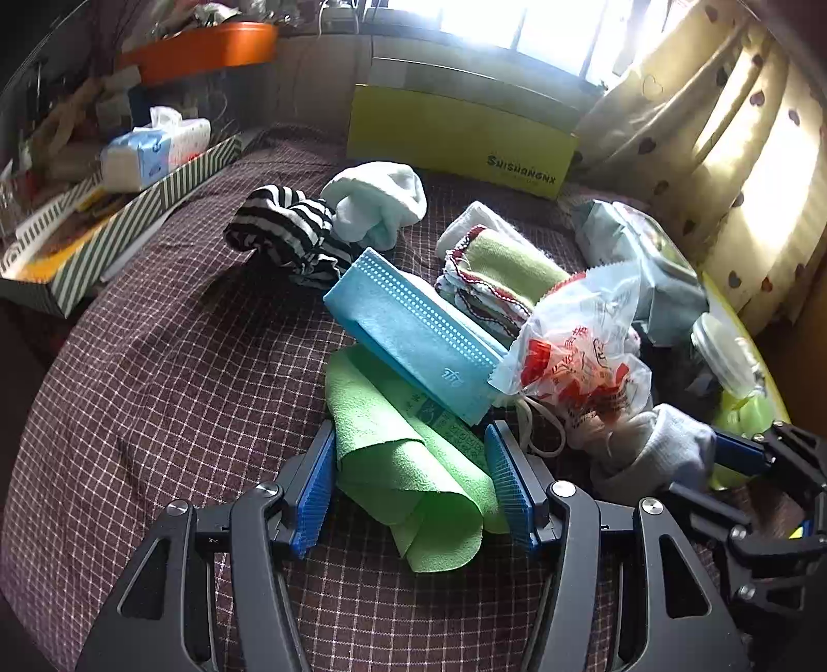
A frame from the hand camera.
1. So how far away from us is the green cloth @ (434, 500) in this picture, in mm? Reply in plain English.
Along the camera's viewing axis, the green cloth @ (434, 500) is 95 millimeters out.
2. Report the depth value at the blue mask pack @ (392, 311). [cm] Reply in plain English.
The z-distance from the camera to the blue mask pack @ (392, 311) is 12.7 centimeters.
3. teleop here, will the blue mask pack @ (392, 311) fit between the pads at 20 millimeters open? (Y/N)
N.
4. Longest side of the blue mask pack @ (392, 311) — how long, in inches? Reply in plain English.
From one end to the other, the blue mask pack @ (392, 311) is roughly 3.2 inches.
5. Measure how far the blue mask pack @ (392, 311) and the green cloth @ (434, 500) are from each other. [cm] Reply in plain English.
The blue mask pack @ (392, 311) and the green cloth @ (434, 500) are 7.4 centimeters apart.
